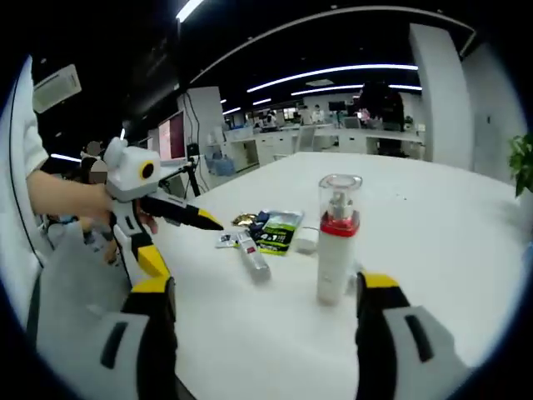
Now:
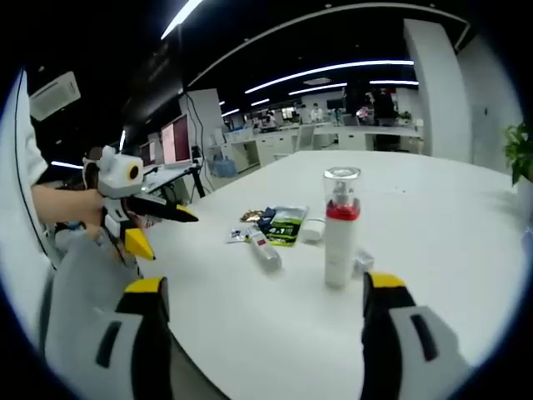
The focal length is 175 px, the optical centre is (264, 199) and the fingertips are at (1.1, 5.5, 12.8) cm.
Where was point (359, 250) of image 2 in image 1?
[355, 265]
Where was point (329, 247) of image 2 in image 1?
[323, 262]
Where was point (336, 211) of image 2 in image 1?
[331, 225]
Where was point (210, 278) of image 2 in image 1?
[196, 286]
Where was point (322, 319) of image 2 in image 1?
[311, 337]
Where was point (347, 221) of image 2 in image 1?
[344, 237]
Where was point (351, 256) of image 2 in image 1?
[347, 272]
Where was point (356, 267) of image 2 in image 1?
[351, 282]
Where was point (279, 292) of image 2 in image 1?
[268, 305]
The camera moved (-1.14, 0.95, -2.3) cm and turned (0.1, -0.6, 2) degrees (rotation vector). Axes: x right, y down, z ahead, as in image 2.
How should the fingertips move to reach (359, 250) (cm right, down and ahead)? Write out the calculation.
Same point in image 1: (355, 265)
Lens distortion: too large to triangulate
Estimated depth ~ 24.0 cm
Right of the camera ~ 15.1 cm
Down from the camera ~ 8.3 cm
Offset = (right, down, depth) - fingertips = (15.1, 8.3, 24.0) - (1.1, 5.5, 12.8) = (14.0, 2.8, 11.2) cm
Between the fingers? no
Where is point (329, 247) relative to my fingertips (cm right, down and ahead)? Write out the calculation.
Same point in image 1: (323, 262)
Lens distortion: too large to triangulate
Estimated depth ~ 20.1 cm
Right of the camera ~ 8.0 cm
Down from the camera ~ 6.1 cm
Offset = (right, down, depth) - fingertips = (8.0, 6.1, 20.1) - (1.1, 5.5, 12.8) = (6.9, 0.6, 7.3) cm
Between the fingers? no
